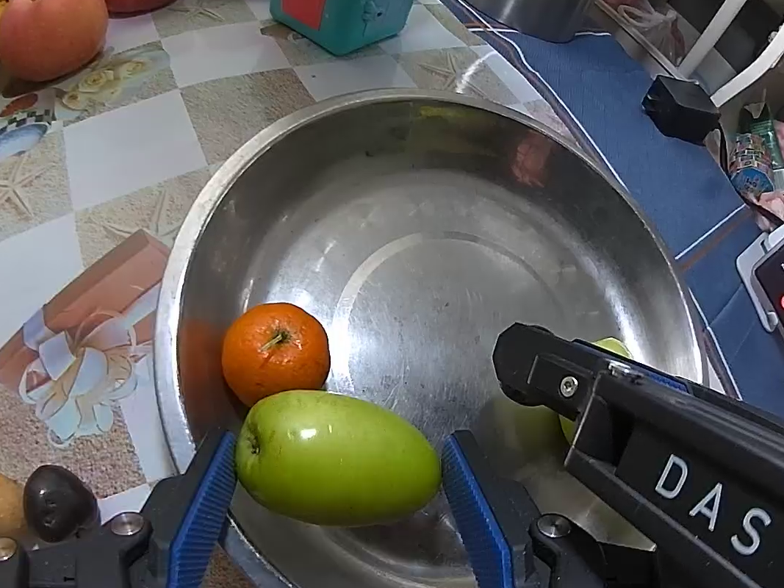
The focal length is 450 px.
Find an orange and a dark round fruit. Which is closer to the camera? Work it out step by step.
Orange: at (275, 349), depth ≈ 14.0 cm
Dark round fruit: at (59, 505), depth ≈ 11.9 cm
Comparison: 11.9 < 14.0
Answer: dark round fruit
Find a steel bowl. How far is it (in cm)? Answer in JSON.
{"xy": [422, 223], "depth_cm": 20.2}
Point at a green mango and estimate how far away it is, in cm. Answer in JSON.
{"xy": [317, 459], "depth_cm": 10.3}
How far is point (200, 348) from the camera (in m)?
0.143
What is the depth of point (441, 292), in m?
0.191
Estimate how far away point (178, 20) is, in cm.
24.4
